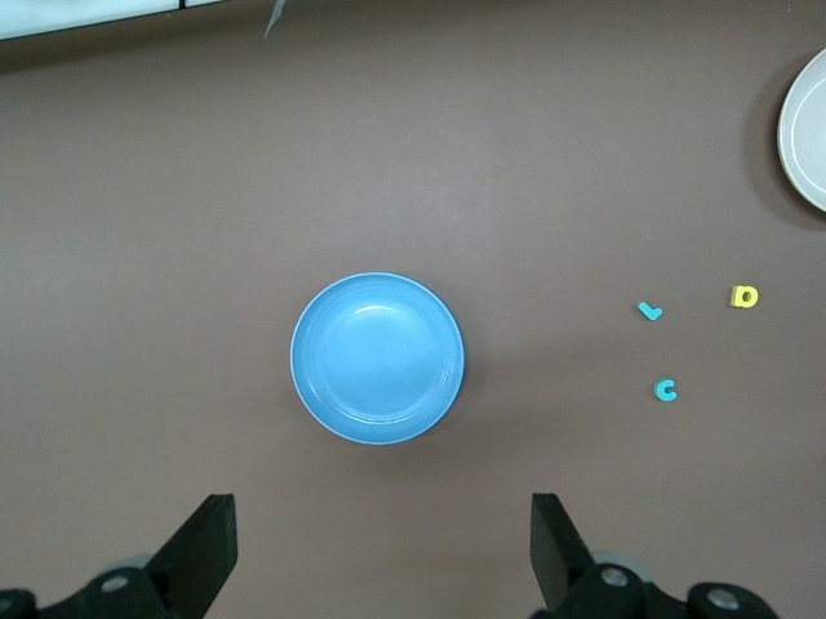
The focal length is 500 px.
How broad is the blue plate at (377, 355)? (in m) 0.196 meters
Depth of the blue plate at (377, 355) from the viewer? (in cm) 58.4 centimeters
